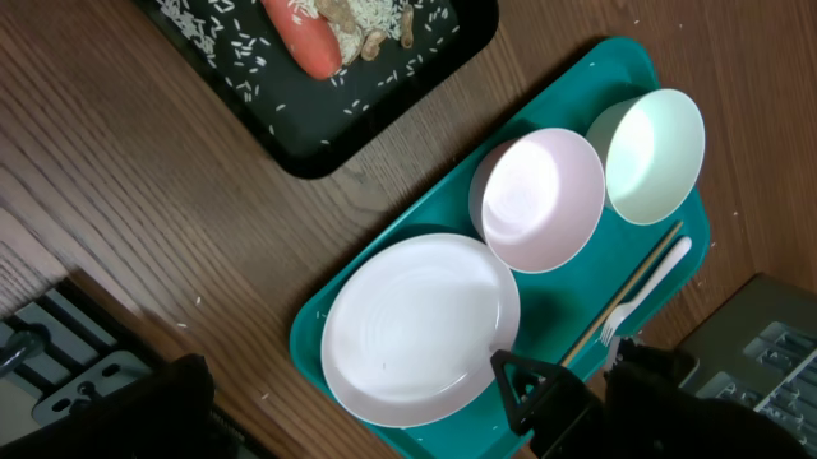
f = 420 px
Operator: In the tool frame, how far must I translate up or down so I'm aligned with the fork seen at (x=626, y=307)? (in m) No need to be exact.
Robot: down by 0.21
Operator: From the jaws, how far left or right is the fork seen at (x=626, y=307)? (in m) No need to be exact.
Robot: right by 0.25
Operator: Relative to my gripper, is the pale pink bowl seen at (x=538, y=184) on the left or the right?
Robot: right
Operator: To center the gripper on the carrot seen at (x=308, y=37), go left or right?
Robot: left
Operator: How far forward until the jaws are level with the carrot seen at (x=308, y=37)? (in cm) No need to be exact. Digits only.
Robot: 21
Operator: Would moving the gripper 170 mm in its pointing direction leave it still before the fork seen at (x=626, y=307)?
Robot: Yes
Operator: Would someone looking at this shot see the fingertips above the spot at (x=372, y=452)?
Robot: Yes
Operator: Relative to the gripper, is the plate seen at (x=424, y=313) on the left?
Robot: No
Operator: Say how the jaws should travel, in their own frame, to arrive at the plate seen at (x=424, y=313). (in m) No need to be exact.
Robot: right by 0.01 / down by 0.16 / forward by 0.23
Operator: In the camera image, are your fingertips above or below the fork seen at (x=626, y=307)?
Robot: Below
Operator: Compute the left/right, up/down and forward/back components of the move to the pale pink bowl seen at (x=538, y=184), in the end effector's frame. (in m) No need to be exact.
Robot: right by 0.11 / down by 0.05 / forward by 0.28
